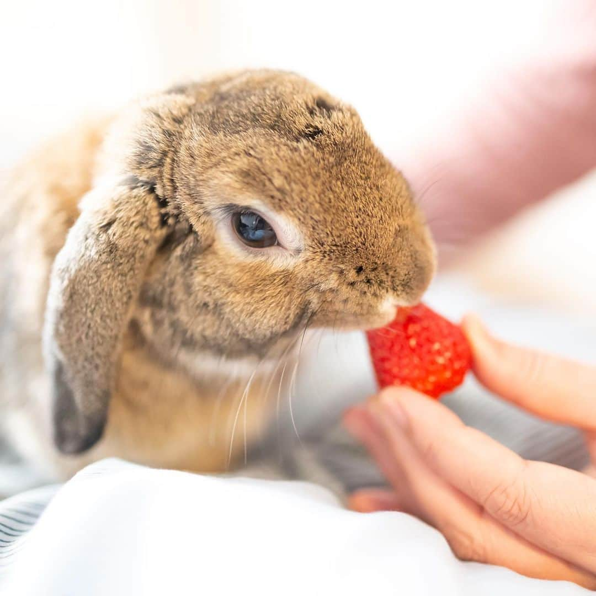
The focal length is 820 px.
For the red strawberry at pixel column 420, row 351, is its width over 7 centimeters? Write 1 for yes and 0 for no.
0
